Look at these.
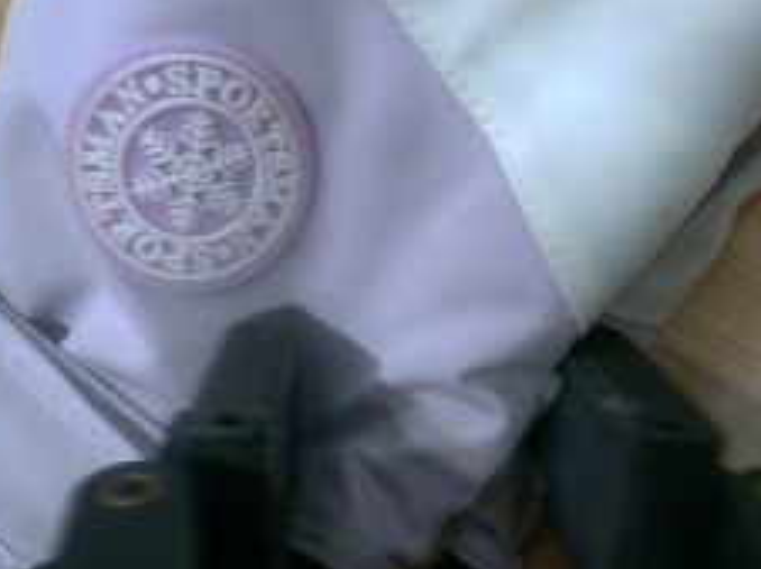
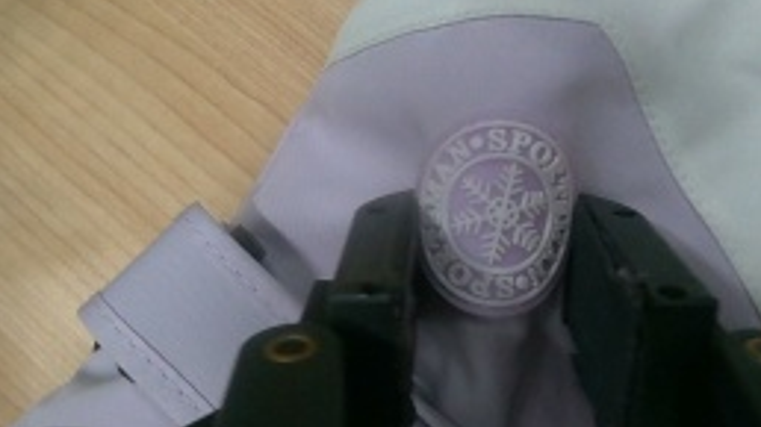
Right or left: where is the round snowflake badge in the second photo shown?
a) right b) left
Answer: a
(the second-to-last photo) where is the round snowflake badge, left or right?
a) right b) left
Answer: b
